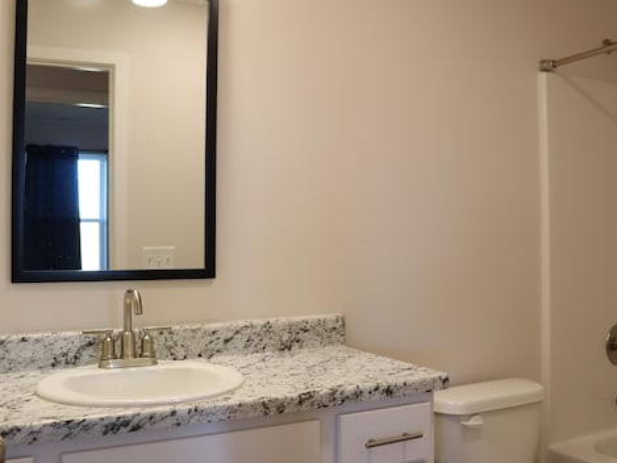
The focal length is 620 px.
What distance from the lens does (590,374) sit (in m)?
2.55

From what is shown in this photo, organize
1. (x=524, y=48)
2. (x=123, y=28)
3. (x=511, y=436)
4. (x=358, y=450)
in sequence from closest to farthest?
(x=358, y=450)
(x=123, y=28)
(x=511, y=436)
(x=524, y=48)

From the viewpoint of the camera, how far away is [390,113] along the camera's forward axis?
213 centimetres

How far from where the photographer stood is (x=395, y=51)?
2144 millimetres

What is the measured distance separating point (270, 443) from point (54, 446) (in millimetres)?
426

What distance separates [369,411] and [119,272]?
0.78 meters

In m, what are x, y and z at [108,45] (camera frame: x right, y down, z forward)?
(-0.56, -0.52, 1.73)

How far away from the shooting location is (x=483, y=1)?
7.66 feet

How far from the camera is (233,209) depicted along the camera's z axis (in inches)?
74.1

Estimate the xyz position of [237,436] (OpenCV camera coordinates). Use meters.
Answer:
(-0.15, 0.43, 1.31)

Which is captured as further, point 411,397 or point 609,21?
point 609,21

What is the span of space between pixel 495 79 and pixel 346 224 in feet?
2.91

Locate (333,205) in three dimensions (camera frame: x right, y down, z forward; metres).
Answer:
(0.08, -0.08, 2.02)

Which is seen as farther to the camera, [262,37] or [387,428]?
[262,37]

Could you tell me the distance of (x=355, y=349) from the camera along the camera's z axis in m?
2.00

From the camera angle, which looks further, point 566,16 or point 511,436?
point 566,16

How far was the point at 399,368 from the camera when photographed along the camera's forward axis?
1611 mm

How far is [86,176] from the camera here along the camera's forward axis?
1706 mm

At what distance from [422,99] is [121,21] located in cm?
105

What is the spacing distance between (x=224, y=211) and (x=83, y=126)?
455mm

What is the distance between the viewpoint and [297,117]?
197cm

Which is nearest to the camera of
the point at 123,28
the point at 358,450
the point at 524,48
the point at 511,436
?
the point at 358,450

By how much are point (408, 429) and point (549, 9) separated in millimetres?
1875
